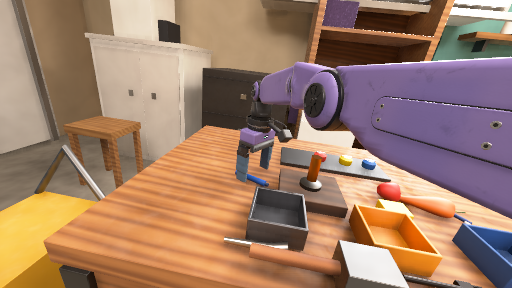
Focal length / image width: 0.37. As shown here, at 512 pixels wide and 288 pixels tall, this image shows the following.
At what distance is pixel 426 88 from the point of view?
0.13 meters

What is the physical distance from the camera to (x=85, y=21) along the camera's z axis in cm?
263.7

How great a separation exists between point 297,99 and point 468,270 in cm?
45.5

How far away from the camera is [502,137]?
0.315ft

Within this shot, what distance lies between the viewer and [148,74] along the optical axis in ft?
6.17

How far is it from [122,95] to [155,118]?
15.18 inches

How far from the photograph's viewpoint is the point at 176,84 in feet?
6.15

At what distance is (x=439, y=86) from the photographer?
121 mm

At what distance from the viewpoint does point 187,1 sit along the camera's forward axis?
238.8 centimetres

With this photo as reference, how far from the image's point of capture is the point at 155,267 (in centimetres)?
31.2

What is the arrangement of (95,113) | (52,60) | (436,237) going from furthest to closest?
(95,113), (52,60), (436,237)

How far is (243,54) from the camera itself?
8.217 ft

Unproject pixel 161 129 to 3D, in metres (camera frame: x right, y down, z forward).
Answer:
(-0.977, -0.150, 2.067)

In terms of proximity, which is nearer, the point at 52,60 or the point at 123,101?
the point at 123,101

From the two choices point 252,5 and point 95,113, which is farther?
point 95,113

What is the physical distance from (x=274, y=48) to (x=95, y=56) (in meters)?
1.86

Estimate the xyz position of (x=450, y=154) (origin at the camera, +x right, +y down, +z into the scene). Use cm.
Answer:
(11.3, 0.6, 11.6)

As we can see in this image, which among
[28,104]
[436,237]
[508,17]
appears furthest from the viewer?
[28,104]

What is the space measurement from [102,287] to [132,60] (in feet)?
6.61

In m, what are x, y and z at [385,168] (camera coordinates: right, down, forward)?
(0.489, 0.093, 0.755)

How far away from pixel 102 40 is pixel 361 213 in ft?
7.99

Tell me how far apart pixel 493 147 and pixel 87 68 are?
12.349ft

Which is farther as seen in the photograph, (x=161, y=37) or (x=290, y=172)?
(x=161, y=37)
